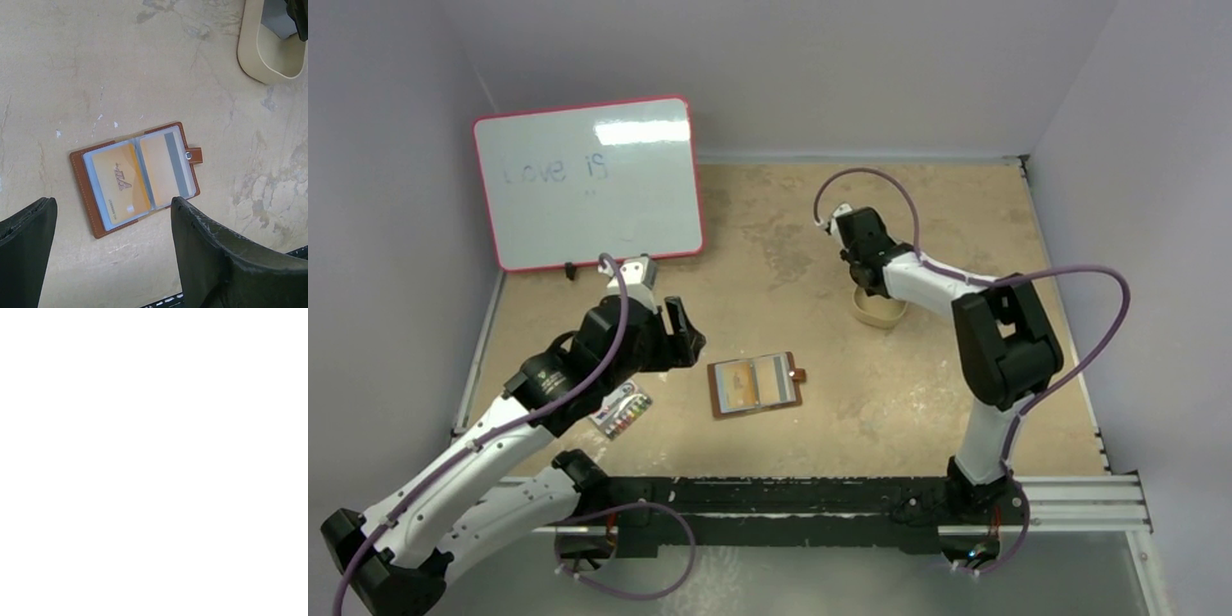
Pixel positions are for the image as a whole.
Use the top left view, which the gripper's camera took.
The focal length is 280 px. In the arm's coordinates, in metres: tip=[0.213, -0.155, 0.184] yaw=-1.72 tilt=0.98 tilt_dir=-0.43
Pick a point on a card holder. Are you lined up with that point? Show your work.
Card holder: pixel (137, 179)
Spot straight below the gripper: (60, 192)
Error right in the image ≈ 0.090 m
Error up in the image ≈ 0.016 m
Image right, in the arm's axes = (cos(yaw), sin(yaw)) = (cos(-1.72), sin(-1.72)) = (-0.149, -0.989)
Image up, in the arm's axes = (-sin(yaw), cos(yaw)) = (0.989, -0.149)
Move = error right × image right + error up × image up = 0.090 × (-0.149, -0.989) + 0.016 × (0.989, -0.149) = (0.002, -0.091) m
Target = tip + move = (0.213, -0.155) + (0.002, -0.091) = (0.215, -0.246) m
Distance to move = √(0.002² + (-0.091)²) = 0.091 m
Lined up (within 0.02 m)? 0.091 ≥ 0.02, so no
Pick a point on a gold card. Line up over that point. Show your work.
Gold card: pixel (119, 183)
Spot straight below the gripper: (60, 192)
Error right in the image ≈ 0.067 m
Error up in the image ≈ 0.010 m
Image right, in the arm's axes = (cos(yaw), sin(yaw)) = (cos(-1.72), sin(-1.72)) = (-0.149, -0.989)
Image up, in the arm's axes = (-sin(yaw), cos(yaw)) = (0.989, -0.149)
Move = error right × image right + error up × image up = 0.067 × (-0.149, -0.989) + 0.010 × (0.989, -0.149) = (0.000, -0.068) m
Target = tip + move = (0.213, -0.155) + (0.000, -0.068) = (0.213, -0.223) m
Distance to move = √(0.000² + (-0.068)²) = 0.068 m
Lined up already (within 0.02 m)? 0.068 ≥ 0.02, so no
